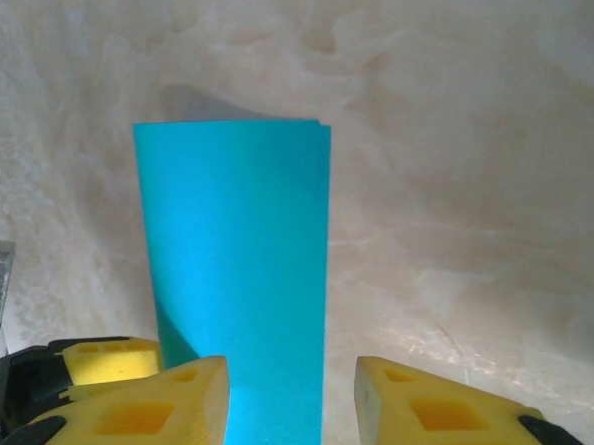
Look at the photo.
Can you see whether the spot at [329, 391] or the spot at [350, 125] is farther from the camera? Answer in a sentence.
Of the spot at [329, 391] and the spot at [350, 125], the more distant from the viewpoint is the spot at [329, 391].
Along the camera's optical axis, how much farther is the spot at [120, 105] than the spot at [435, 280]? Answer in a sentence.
Behind the spot at [435, 280], at a greater camera distance, sits the spot at [120, 105], by 9.6 cm.
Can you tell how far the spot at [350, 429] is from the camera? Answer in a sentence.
Looking through the camera, the spot at [350, 429] is about 15.0 cm away.
